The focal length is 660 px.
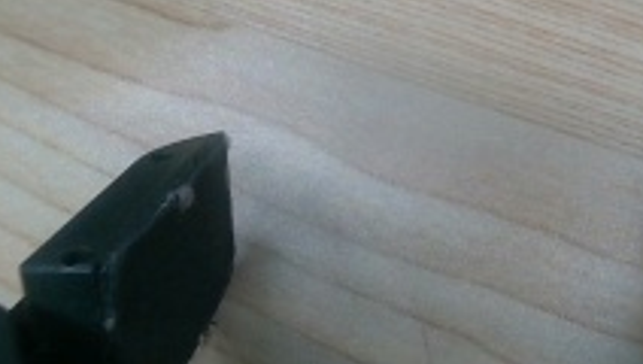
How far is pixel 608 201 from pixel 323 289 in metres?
0.07

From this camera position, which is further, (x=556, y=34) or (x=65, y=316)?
(x=556, y=34)

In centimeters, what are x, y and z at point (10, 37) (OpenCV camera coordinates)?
(-8.4, -4.0, 19.0)

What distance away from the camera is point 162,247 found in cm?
8.5

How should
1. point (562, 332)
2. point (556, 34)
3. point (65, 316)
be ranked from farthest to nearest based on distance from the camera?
point (556, 34) → point (562, 332) → point (65, 316)

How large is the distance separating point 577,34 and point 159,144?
0.11 metres

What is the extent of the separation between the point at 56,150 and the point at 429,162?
9.2 centimetres

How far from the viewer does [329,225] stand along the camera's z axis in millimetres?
149

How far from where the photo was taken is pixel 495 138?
0.496ft

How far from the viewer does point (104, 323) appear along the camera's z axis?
0.07 meters

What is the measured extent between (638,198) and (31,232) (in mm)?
139

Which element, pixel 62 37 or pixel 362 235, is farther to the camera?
pixel 62 37

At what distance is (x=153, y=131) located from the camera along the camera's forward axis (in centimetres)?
16.9

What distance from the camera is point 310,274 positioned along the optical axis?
145 mm

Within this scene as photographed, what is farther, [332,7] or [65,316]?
[332,7]

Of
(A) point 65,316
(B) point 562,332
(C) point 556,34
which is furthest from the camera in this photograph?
(C) point 556,34

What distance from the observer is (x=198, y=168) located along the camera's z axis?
0.313 ft

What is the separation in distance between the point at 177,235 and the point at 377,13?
10.5 centimetres

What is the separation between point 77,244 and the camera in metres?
0.08

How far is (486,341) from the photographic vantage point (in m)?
0.13

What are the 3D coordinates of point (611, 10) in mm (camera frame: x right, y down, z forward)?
(75, -45, 162)

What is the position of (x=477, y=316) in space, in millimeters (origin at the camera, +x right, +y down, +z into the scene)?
(32, 28, 134)
